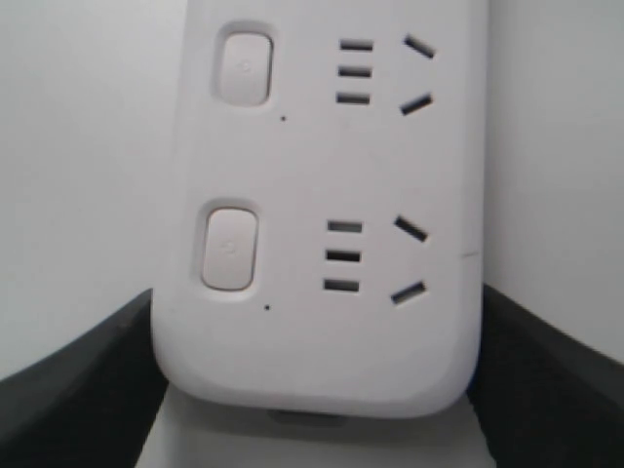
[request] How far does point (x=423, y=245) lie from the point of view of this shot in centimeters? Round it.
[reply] 10 centimeters
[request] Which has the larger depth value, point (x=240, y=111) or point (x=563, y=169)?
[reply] point (x=563, y=169)
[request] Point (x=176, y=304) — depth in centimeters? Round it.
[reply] 10 centimeters
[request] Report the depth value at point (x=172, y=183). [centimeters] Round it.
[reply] 11 centimeters
